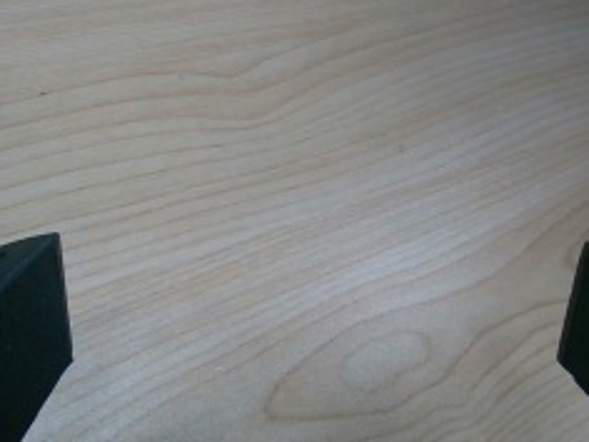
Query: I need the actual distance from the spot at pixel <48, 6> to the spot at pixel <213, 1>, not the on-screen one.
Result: Close to 6.8 centimeters.
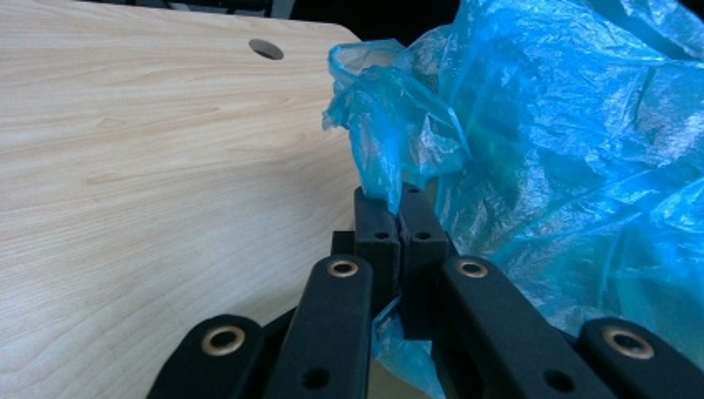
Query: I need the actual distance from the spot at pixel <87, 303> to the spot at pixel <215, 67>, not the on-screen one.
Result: Close to 30.1 centimeters.
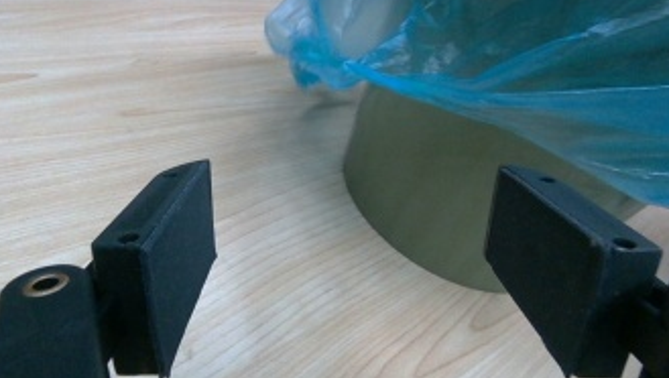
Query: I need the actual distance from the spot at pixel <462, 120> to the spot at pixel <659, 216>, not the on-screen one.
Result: Close to 30.5 centimeters.
